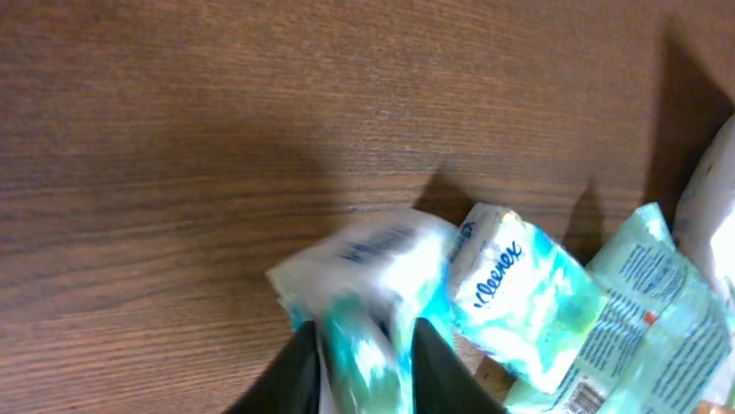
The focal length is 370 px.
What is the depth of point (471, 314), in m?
0.144
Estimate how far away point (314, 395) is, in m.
0.085
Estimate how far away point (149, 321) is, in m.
0.124
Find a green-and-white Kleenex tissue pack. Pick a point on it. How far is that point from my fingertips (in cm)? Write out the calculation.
Where the fingertips would meet: at (366, 340), depth ≈ 9.5 cm
Green-and-white Kleenex tissue pack: at (530, 299), depth ≈ 15.1 cm
Ahead = object depth - fingertip depth = 15.1 - 9.5 = 5.6 cm
Right of the fingertips ≈ 6.6 cm
Down from the fingertips ≈ 0.4 cm
Straight-line distance = √(ahead² + right² + down²) = √(5.6² + 6.6² + 0.4²) = 8.7 cm
